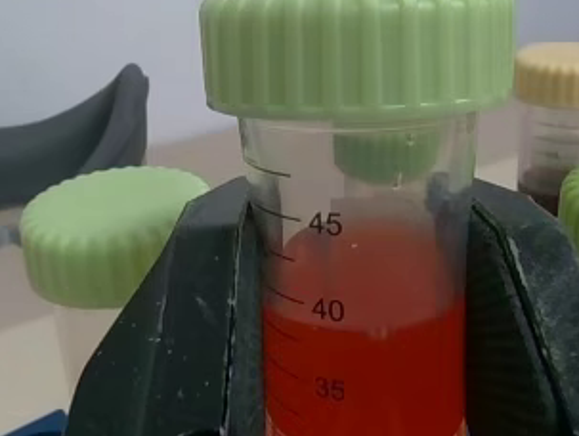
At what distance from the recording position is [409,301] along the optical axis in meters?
0.078

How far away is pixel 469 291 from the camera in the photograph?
8.2 centimetres

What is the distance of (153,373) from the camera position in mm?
63

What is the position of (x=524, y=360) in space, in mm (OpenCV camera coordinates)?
(20, 12, 65)

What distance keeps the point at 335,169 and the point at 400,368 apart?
0.023 m

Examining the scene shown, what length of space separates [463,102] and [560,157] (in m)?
0.152

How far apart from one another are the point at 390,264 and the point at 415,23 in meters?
0.025

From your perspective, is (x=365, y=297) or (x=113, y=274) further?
(x=113, y=274)

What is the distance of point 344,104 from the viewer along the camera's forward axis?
6.7 centimetres

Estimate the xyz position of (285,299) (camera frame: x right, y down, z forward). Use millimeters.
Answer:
(0, 8, 82)

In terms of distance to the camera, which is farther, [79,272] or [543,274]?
[79,272]

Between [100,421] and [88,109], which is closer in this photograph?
[100,421]

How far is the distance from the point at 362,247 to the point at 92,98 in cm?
40.2

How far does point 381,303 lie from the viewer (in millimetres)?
78

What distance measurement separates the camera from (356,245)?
76 mm

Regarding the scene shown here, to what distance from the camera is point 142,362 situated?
6.4cm

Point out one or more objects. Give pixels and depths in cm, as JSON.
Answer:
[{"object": "pale green cap", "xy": [358, 54], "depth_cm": 6.4}]

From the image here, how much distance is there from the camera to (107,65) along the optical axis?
0.506 meters
